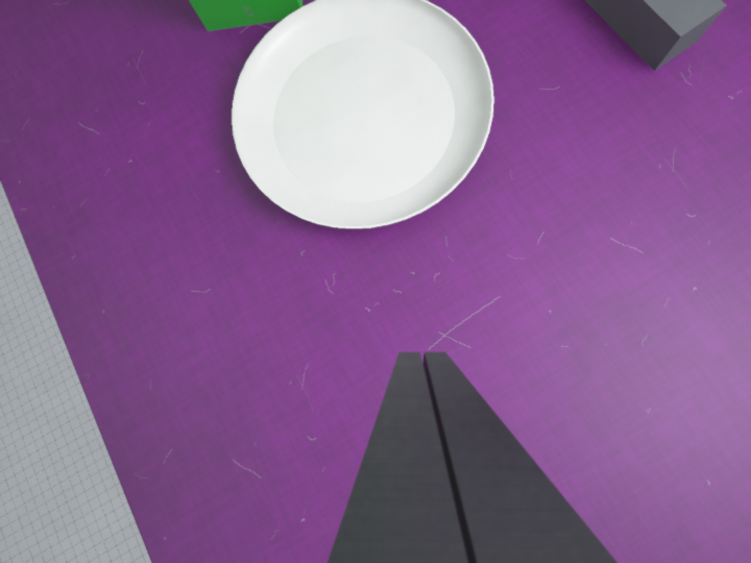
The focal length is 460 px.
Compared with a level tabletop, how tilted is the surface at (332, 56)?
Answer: 0°
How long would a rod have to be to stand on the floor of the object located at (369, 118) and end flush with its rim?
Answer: 1.3 cm
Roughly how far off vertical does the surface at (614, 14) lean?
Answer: 0°
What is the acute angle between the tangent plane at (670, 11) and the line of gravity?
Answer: 90°
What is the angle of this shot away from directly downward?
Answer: 13°
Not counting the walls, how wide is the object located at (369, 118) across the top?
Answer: 13.8 cm
